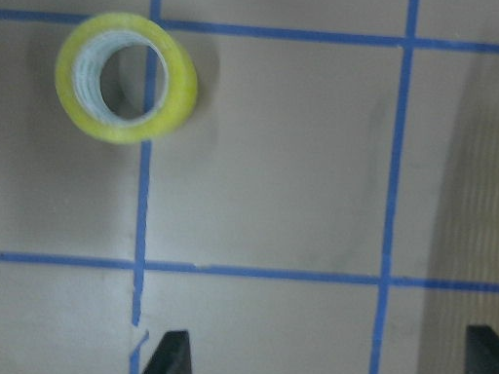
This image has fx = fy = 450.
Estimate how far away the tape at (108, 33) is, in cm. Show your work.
Real size ≈ 11.7 cm
Opposite edges: (56, 77), (196, 77)
Size in pixels = 196 - 56 = 140 px
Depth = focal length * real size / size in pixels = 450 * 11.7 / 140 = 37.6 cm
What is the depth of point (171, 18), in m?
0.426
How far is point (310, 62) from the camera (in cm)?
43.0
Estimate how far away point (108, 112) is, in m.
0.423
